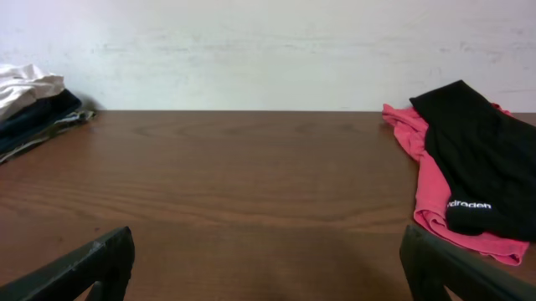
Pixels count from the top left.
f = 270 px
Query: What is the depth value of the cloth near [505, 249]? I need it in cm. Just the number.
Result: 27.1
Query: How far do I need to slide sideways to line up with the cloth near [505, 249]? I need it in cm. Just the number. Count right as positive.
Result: 24.0
